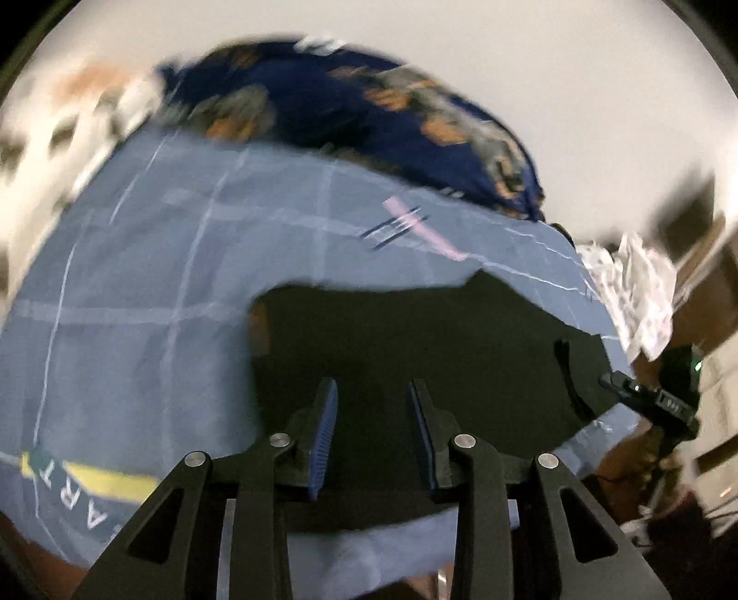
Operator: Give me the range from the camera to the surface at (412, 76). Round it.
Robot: Roughly 39 cm
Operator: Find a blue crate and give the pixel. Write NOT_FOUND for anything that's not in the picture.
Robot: NOT_FOUND
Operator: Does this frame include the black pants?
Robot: Yes
